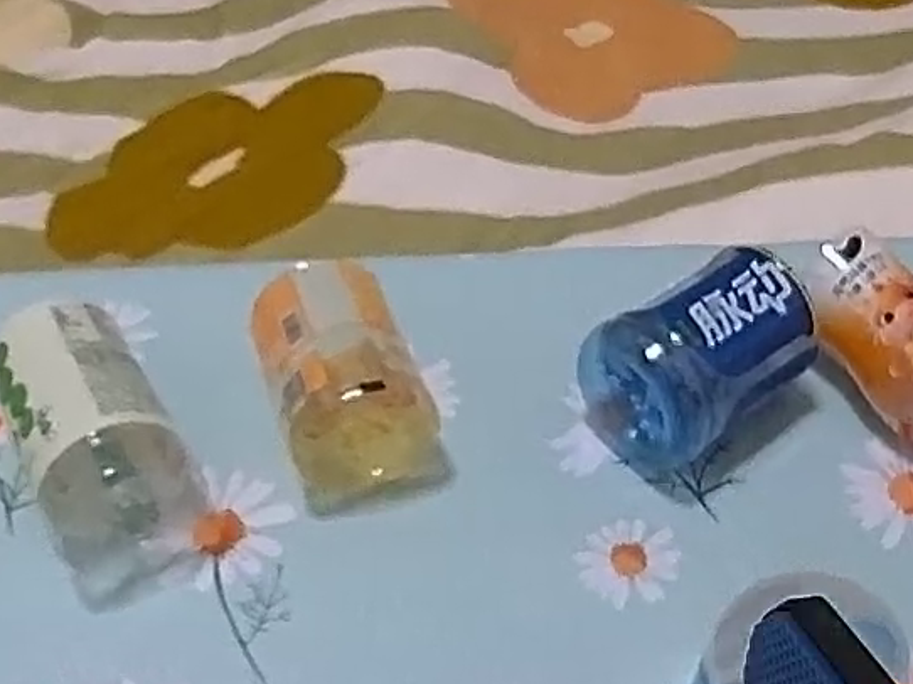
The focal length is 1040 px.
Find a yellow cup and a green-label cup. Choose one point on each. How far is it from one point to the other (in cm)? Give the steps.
Yellow cup: pixel (341, 378), depth ~ 38.2 cm
Green-label cup: pixel (96, 437), depth ~ 37.1 cm
Gap across the image ~ 9.2 cm
Depth gap = 38.2 - 37.1 = 1.1 cm
Straight-line distance = sqrt(gap across the image**2 + depth gap**2) = sqrt(9.2**2 + 1.1**2) = 9.3 cm
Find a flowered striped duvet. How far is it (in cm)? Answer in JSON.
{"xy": [332, 66], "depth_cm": 94.8}
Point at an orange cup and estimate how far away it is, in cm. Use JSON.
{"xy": [905, 336], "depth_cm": 37.2}
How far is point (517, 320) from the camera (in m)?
0.475
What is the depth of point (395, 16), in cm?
97.8
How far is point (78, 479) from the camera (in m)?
0.371
